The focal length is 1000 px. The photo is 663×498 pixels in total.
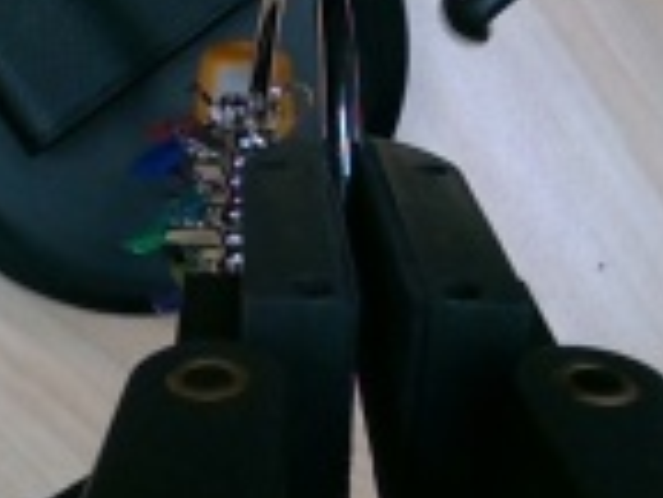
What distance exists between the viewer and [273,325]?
3.17 inches

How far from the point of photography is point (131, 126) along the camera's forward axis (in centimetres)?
30.5

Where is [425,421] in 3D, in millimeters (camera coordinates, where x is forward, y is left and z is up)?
(83, -7, -14)

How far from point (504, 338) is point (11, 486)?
26.5 cm

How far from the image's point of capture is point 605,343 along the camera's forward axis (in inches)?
13.81

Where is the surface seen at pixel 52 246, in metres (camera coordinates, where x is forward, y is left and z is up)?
(0.303, 0.086, 0.001)

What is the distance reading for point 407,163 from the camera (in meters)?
0.11

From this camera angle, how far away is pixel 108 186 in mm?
304

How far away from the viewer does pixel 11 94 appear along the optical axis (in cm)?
29.6

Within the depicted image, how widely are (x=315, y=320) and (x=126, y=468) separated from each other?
0.02 m

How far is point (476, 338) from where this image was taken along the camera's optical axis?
8.1cm

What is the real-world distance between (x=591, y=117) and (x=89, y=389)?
188 millimetres

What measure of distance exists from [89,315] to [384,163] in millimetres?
218

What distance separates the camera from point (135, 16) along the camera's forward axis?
0.30 meters

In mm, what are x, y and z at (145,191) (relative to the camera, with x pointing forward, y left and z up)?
(307, 58, 18)

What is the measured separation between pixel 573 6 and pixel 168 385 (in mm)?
293

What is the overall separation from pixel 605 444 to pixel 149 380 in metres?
0.03

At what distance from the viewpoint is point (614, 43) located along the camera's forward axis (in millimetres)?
340
